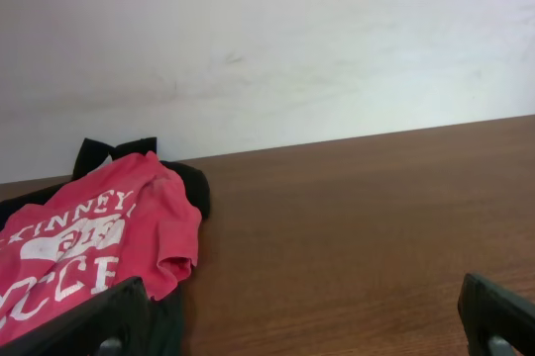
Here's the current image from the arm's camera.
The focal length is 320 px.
Question: From the fingertips, how far forward (along the gripper axis) is the red shirt at (77, 246)?
Answer: 20.2 centimetres forward.

Question: Is the red shirt at (77, 246) further left than the gripper is? Return a boolean.
Answer: true

